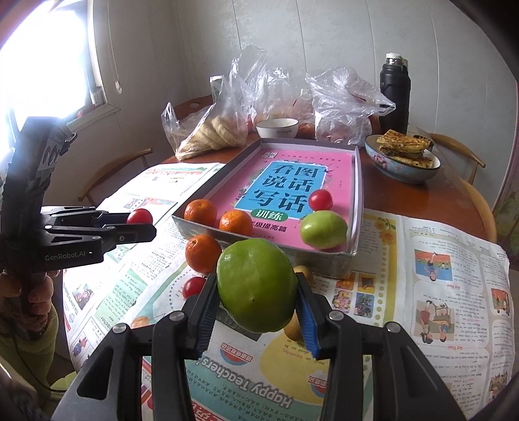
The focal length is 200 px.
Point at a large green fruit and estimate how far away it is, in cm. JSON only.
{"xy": [256, 277], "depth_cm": 9.1}
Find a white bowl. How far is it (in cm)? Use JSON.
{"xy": [289, 127], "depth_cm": 44.5}
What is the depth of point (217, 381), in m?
0.128
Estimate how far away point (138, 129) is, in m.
0.949
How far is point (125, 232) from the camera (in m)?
0.147
